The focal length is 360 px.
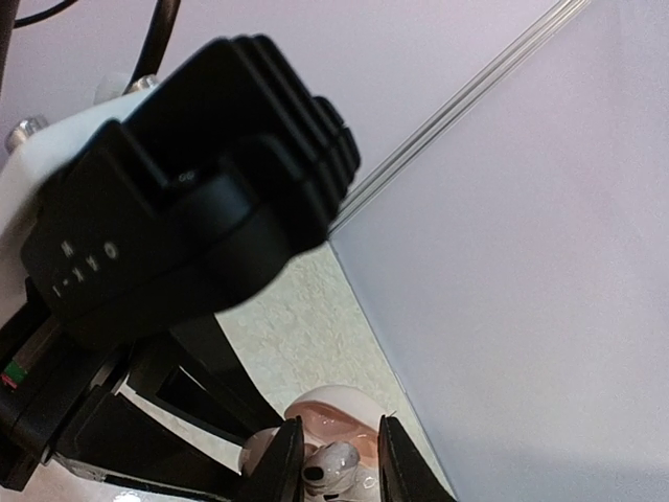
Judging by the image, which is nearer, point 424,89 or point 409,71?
point 409,71

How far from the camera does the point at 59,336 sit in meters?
0.066

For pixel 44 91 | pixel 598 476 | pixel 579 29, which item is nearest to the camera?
pixel 44 91

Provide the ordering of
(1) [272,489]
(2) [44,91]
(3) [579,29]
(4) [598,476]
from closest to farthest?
1. (1) [272,489]
2. (2) [44,91]
3. (4) [598,476]
4. (3) [579,29]

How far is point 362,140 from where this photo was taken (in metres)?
0.662

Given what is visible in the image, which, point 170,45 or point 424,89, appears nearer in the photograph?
point 170,45

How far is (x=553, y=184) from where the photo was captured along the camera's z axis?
0.530 m

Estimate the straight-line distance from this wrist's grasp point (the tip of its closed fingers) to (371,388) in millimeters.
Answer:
539

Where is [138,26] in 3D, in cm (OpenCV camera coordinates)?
(-22.9, -25.8, 31.3)

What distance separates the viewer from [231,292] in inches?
1.29

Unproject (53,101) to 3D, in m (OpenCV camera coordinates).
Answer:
(-0.356, -0.186, 0.325)

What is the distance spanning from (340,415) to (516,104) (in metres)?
0.674

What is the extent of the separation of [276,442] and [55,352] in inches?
2.28

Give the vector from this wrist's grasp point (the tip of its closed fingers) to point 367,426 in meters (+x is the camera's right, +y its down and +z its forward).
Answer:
(0.008, 0.000, 0.005)

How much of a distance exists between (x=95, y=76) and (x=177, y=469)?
1.483ft

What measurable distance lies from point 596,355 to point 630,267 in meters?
0.151

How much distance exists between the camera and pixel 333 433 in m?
0.098

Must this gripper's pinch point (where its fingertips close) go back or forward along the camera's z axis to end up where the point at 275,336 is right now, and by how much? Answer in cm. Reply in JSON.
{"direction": "forward", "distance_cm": 42.8}

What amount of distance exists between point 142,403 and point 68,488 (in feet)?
0.421

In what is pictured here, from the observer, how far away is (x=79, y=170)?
0.028m

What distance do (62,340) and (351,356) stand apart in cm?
57.9

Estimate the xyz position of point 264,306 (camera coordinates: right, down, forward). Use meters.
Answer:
(-0.111, 0.090, 0.547)

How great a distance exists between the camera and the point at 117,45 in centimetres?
31.8

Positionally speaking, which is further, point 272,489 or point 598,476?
point 598,476

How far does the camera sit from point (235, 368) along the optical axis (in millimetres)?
105

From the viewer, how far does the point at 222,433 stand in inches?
4.67

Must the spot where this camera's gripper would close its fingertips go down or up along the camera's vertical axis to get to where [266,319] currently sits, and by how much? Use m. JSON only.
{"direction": "down", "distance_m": 0.054}
